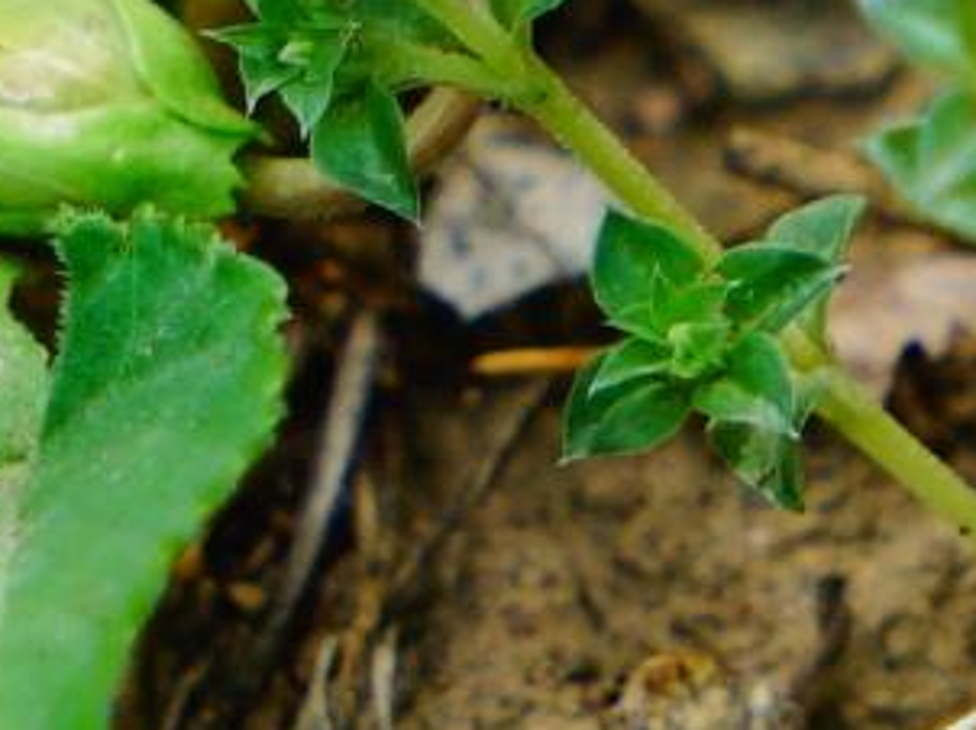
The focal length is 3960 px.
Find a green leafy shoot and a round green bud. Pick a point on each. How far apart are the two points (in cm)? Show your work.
Green leafy shoot: at (706, 344), depth ≈ 13.4 cm
Round green bud: at (50, 104), depth ≈ 15.2 cm
Gap in the image plane ≈ 2.7 cm
Depth gap = 15.2 - 13.4 = 1.8 cm
Straight-line distance = sqrt(gap in the image plane^2 + depth gap^2) = sqrt(2.7^2 + 1.8^2) = 3.2 cm
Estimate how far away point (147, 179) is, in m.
0.151
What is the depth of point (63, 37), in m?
0.154
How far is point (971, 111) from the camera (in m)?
0.115
